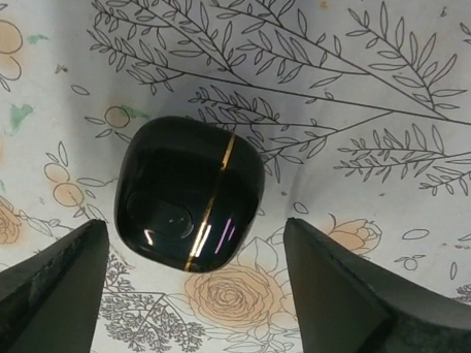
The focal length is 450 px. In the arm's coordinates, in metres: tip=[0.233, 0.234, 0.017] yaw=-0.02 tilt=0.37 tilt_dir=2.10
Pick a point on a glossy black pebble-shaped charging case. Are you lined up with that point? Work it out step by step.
Glossy black pebble-shaped charging case: pixel (189, 195)
Spot straight below the gripper: (195, 229)
Error right in the picture ~ 0.001 m
Error up in the picture ~ 0.022 m
Picture right, in the arm's axes = (cos(yaw), sin(yaw)) = (cos(-0.02), sin(-0.02)) = (1.000, -0.020)
Picture up, in the arm's axes = (-sin(yaw), cos(yaw)) = (0.020, 1.000)
Move = error right * picture right + error up * picture up = 0.001 * (1.000, -0.020) + 0.022 * (0.020, 1.000) = (0.001, 0.022) m
Goal = tip + move = (0.233, 0.234) + (0.001, 0.022) = (0.234, 0.256) m
Length of the move = sqrt(0.001**2 + 0.022**2) = 0.022 m
Lined up (within 0.02 m)? 0.022 >= 0.02, so no
